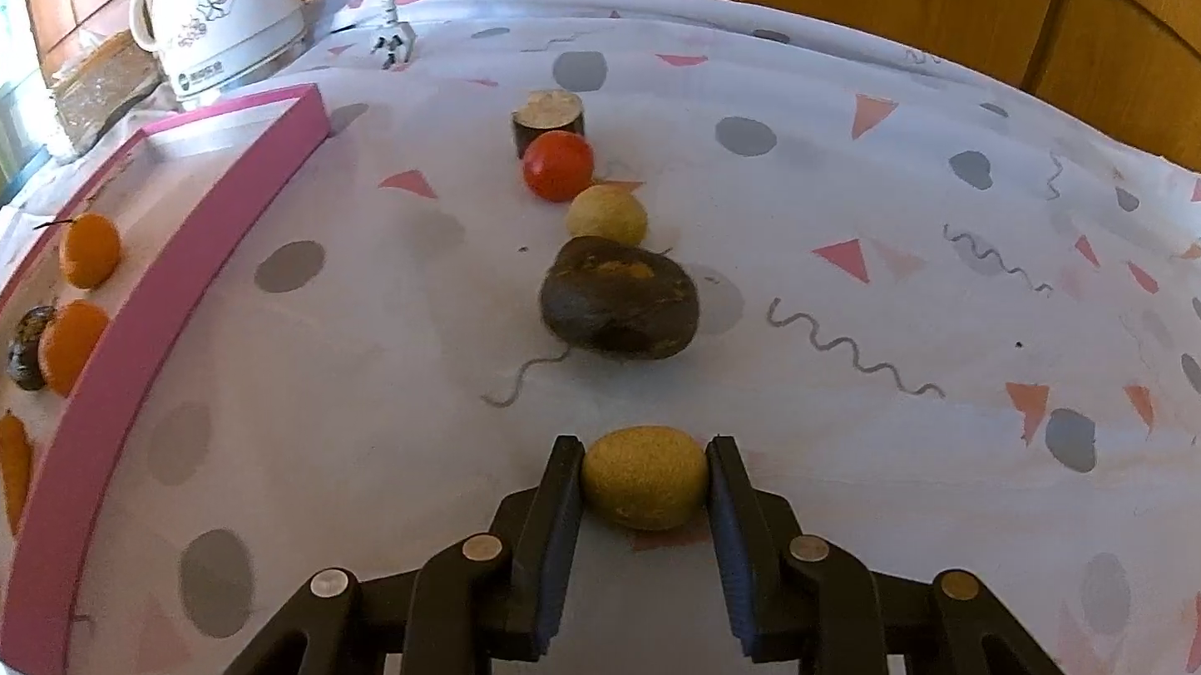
### Relative to the small yellow round fruit at (610, 212), how far left/right, up/down and forward/back is the dark fruit at (615, 298), using the camera's directions? Use cm. Count right and up and forward as positive.
+0.3, -3.0, -3.6

### For moving the red fruit at (560, 160) to the dark fruit at (615, 298), state the direction in the image: up or down.
down

### Is the dark fruit at (615, 298) too wide for the jaws at an opening of 10 cm? Answer yes or no.
no

### depth check: moving the red fruit at (560, 160) to the small tan round fruit at (647, 475), does it go closer to the camera or farther from it?
closer

### Is the red fruit at (560, 160) too broad to fit between fingers with a 7 cm opening? Answer yes or no.
no

### With respect to the picture, does the dark fruit at (615, 298) head down or up to reach the small tan round fruit at (647, 475)?
down

